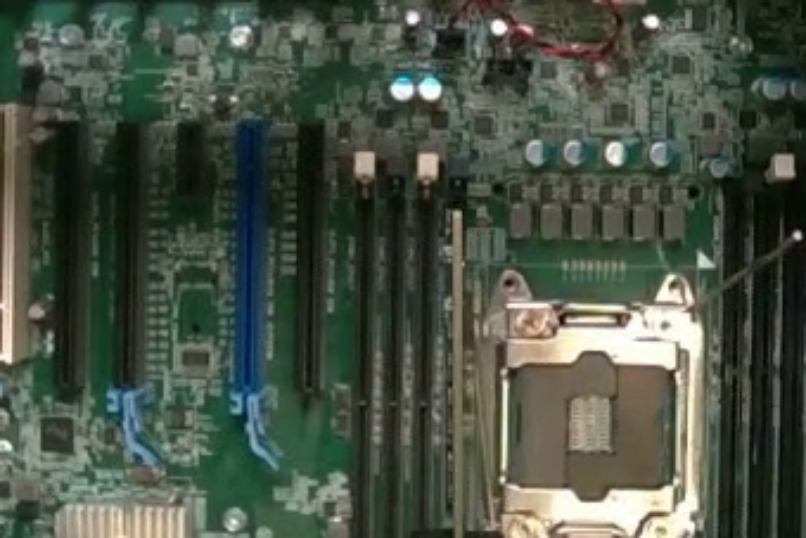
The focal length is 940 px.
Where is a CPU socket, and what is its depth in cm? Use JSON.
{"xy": [598, 382], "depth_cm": 31.7}
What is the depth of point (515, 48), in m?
0.318
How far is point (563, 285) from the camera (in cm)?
31.9
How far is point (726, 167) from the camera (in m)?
0.310
